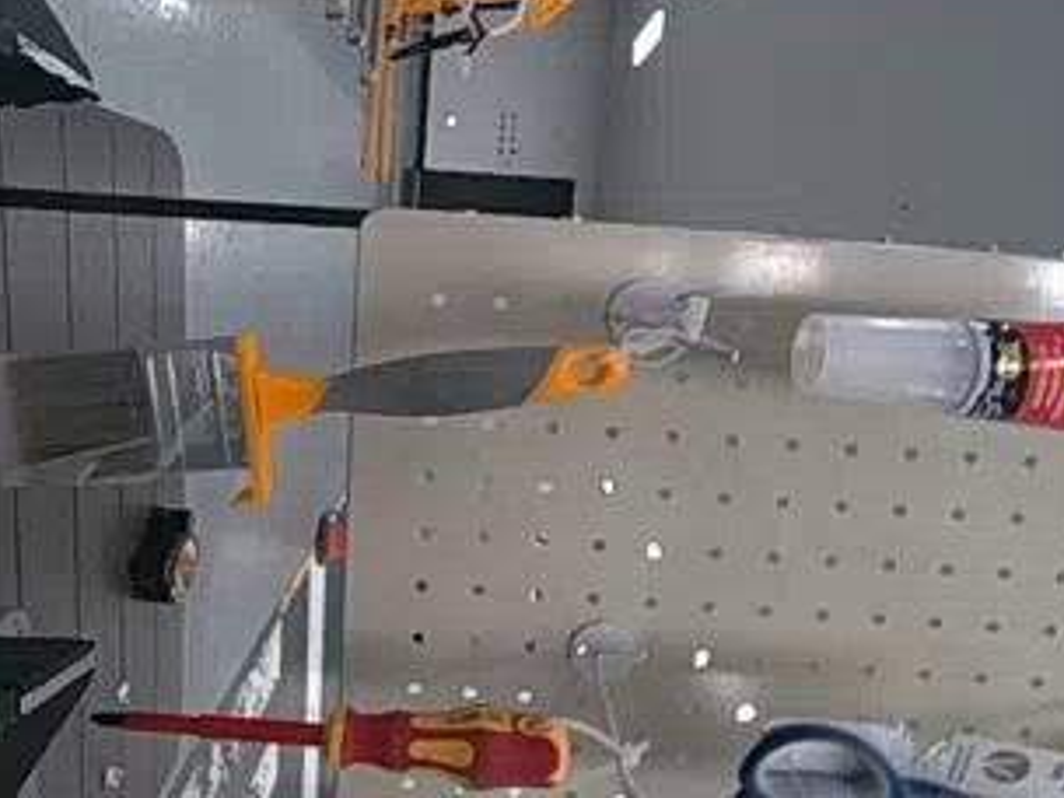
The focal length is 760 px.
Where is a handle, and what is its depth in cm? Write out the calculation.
Position in the image: (491, 747)
Endpoints: (327, 749), (568, 749)
Span in the image = 568 − 327 = 241 px
Actual span ≈ 9.9 cm
Depth = focal length × actual span / span in the image = 760 × 9.9 / 241 = 31.2 cm
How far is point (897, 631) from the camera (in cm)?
38.2
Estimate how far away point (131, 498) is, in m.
0.755
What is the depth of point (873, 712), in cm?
39.1
